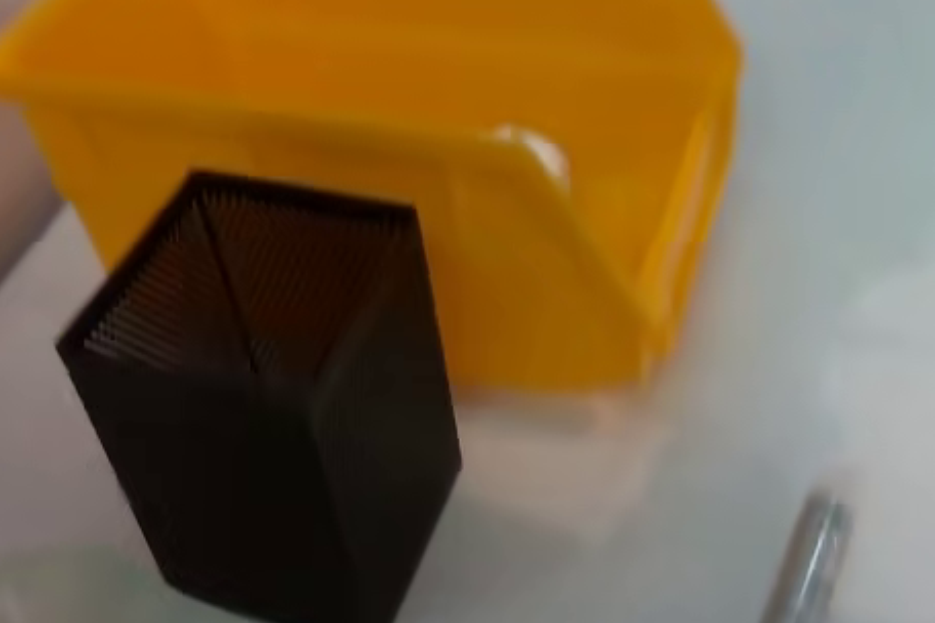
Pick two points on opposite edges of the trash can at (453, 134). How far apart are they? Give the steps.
Actual span ≈ 24.3 cm
Edge pixels: (21, 108), (731, 151)
Span in pixels = sqrt((731 - 21)^2 + (151 - 108)^2) = 711 px
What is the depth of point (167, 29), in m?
0.467
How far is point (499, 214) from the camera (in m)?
0.353
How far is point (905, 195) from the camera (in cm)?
47.1
